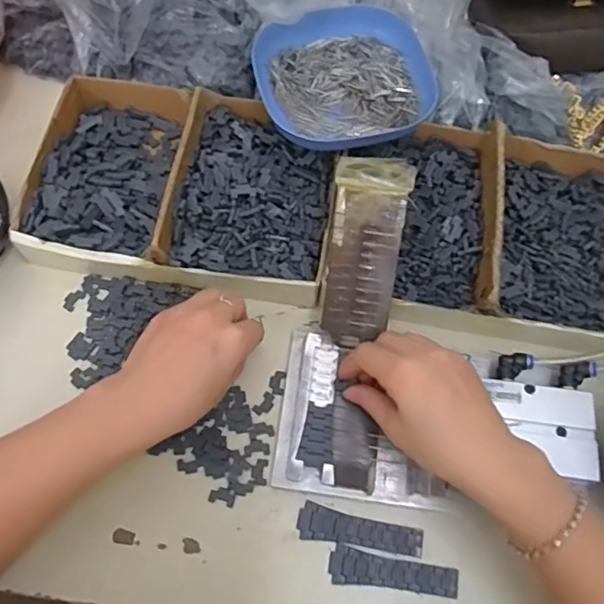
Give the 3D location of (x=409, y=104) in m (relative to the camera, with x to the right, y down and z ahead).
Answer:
(0.089, -0.164, 0.472)

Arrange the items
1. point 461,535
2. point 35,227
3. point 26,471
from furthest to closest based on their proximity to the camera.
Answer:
point 35,227 > point 461,535 > point 26,471

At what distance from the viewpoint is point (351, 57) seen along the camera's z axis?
1.602 feet

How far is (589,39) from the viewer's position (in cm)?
49.9

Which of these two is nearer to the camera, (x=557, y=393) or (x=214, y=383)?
(x=214, y=383)

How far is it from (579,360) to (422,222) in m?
0.155

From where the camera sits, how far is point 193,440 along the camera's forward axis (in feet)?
1.351

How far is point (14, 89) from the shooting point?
1.741ft

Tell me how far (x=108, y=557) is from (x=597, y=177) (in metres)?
0.486

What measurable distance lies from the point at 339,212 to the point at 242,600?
0.890 ft

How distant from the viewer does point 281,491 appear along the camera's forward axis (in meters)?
0.401

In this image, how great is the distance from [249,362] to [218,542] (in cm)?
12.8

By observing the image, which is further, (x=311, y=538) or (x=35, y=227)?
(x=35, y=227)

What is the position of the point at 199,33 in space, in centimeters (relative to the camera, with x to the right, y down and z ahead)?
(-8.9, -23.4, 49.6)

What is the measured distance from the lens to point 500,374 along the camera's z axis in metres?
0.415

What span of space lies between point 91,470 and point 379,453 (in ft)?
0.626

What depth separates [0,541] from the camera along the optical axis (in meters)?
0.318

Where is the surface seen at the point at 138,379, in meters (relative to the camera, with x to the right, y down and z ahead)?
(-0.098, 0.047, 0.341)

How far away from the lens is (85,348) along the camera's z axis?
43.6cm

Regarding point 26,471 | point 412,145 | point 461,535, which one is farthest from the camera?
point 412,145

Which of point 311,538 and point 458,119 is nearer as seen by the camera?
point 311,538

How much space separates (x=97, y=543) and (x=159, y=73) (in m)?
0.384

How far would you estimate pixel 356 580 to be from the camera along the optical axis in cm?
37.7
